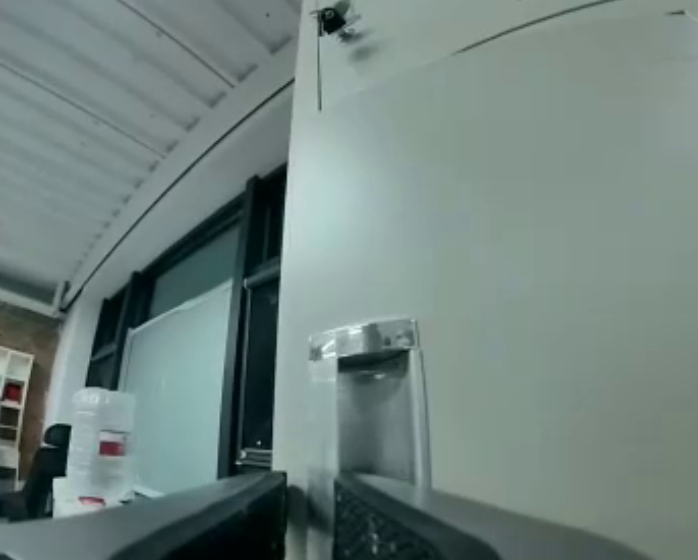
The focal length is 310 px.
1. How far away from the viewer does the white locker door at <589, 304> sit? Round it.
0.1 meters.
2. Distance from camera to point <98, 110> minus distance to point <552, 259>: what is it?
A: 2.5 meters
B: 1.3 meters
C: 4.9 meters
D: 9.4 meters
B: 1.3 meters
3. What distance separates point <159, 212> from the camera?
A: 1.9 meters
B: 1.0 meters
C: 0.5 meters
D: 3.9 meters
A: 1.9 meters
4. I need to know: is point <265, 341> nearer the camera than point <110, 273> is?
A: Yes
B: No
A: Yes
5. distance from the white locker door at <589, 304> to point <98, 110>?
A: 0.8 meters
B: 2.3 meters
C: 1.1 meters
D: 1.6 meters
B: 2.3 meters
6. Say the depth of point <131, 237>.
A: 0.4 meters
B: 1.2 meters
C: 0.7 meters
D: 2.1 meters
D: 2.1 meters
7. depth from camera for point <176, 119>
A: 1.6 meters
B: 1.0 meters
A: 1.6 meters
